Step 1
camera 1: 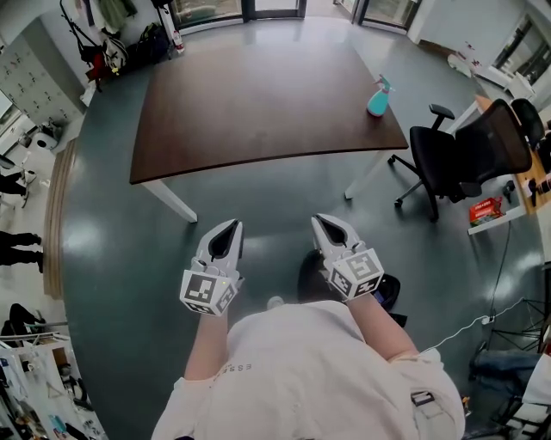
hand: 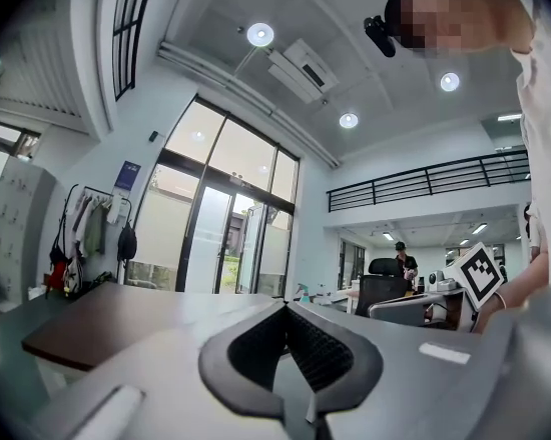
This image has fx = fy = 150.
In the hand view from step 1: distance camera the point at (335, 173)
around 5.14 m
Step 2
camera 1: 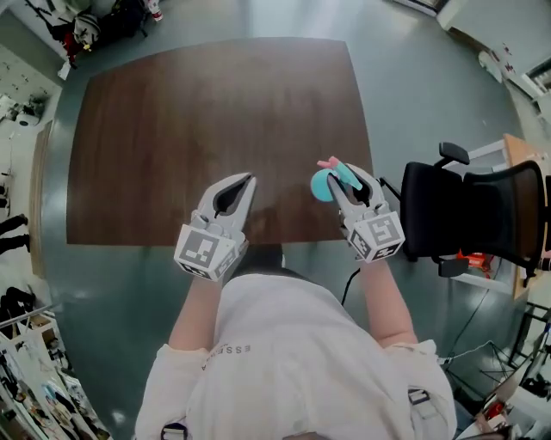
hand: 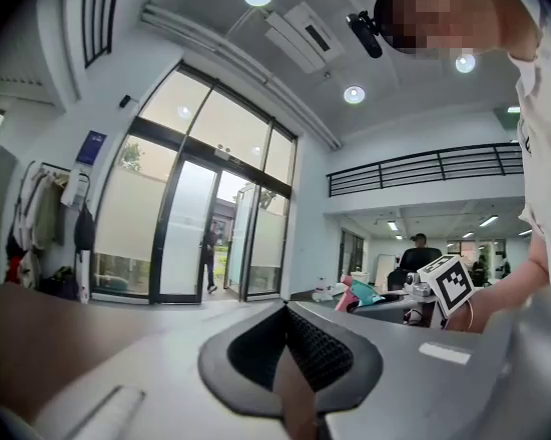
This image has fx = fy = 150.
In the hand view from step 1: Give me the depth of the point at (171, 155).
around 2.47 m
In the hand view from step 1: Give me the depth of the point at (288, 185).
around 4.46 m
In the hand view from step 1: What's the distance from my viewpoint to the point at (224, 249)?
around 2.96 m
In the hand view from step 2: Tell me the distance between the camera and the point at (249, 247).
around 2.86 m
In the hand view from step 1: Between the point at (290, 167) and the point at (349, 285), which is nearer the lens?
the point at (290, 167)
